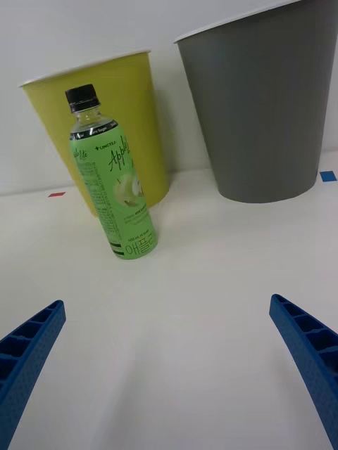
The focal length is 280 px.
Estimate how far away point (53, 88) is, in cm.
35.5
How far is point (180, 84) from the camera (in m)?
0.487
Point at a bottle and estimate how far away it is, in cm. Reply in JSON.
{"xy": [113, 190], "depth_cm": 30.7}
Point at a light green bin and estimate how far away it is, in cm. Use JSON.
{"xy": [137, 99], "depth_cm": 39.4}
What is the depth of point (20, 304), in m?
0.336
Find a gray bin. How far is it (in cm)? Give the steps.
Position in the image: (267, 106)
Edges: (253, 12), (306, 190)
Apparent size = √((306 − 253)² + (190 − 12)²) = 186 px
Actual size ≈ 23.6 cm
Depth = focal length × actual size ÷ apparent size = 280 × 23.6 ÷ 186 = 35.5 cm
